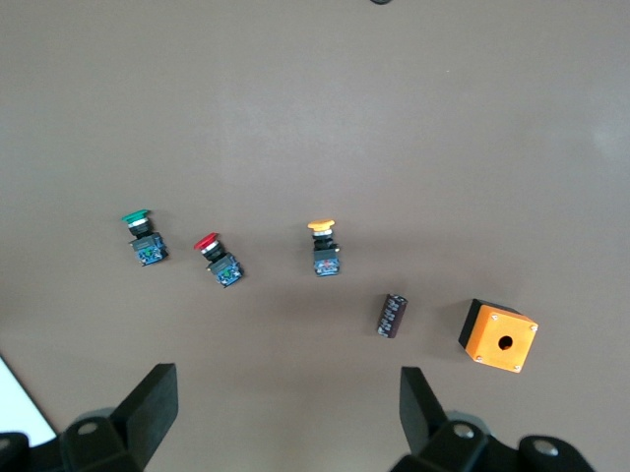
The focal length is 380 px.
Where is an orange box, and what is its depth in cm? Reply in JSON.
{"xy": [497, 334], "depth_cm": 53.9}
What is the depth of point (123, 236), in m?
0.579
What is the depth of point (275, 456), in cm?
63.8
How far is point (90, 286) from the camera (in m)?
0.591
